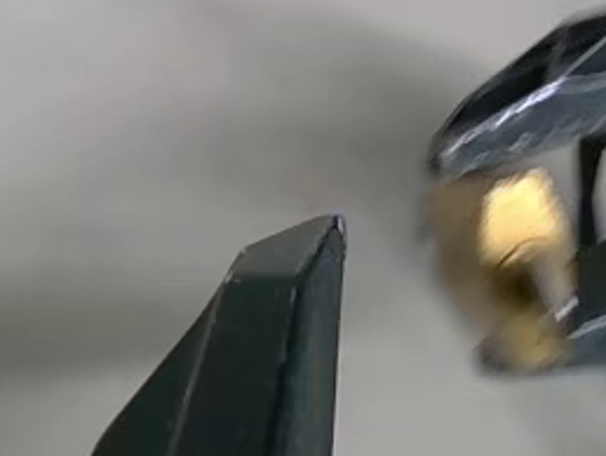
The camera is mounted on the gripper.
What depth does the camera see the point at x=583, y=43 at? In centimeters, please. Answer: Around 12.4 cm
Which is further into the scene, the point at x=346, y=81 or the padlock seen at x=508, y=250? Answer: The point at x=346, y=81
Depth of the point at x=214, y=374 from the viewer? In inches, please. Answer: Around 2.9 in
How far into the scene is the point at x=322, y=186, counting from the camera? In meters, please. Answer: Around 0.258 m
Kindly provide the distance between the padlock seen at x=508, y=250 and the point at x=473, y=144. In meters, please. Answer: Around 0.014 m
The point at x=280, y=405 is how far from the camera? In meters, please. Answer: Around 0.071 m
